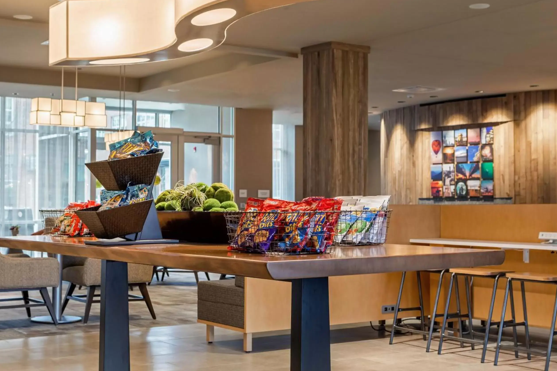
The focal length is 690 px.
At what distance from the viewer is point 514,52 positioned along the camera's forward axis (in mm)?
8639

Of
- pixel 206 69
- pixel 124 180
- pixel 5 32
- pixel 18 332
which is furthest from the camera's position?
pixel 206 69

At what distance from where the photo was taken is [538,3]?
6.42 m

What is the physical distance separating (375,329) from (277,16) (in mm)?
3140

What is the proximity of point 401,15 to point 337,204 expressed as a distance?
5278 mm

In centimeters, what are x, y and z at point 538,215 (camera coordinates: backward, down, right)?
(-552, 24, 207)

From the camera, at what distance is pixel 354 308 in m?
5.64

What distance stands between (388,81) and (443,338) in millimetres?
6063

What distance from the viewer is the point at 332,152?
792 cm

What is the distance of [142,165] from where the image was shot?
101 inches

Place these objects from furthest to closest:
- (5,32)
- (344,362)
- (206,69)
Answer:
(206,69) > (5,32) > (344,362)

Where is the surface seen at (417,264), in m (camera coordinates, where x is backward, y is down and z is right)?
(-1.67, 0.19, 0.34)

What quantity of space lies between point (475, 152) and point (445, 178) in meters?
0.79

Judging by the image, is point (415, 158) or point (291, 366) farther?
point (415, 158)

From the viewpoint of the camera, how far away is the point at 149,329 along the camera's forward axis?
19.9ft

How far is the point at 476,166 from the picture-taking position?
40.6 ft

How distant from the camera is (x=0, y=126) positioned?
1221 centimetres

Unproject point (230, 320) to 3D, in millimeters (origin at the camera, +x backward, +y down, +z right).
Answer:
(-5171, 1002, -355)

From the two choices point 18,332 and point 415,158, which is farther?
point 415,158

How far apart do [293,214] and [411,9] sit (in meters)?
5.27

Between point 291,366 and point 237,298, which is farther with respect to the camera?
point 237,298

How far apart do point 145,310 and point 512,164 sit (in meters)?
7.38

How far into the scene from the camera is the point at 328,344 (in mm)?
1851
